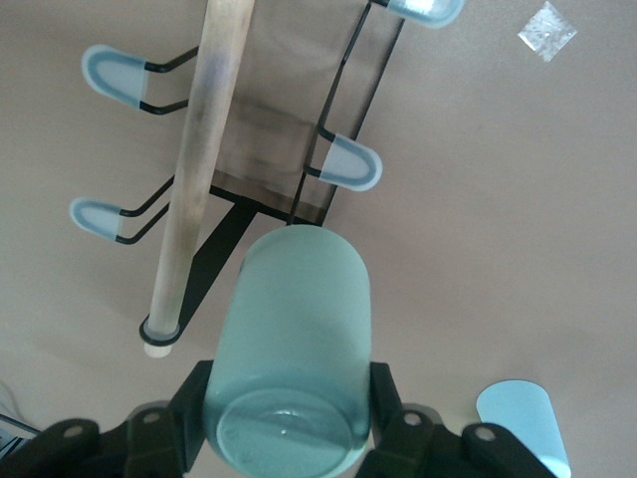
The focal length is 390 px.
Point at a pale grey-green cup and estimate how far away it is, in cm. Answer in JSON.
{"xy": [293, 348], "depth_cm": 12.8}
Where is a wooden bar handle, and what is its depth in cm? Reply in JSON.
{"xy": [198, 169], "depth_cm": 14.3}
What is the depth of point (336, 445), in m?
0.127
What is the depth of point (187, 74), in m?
0.294
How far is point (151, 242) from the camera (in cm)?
37.7
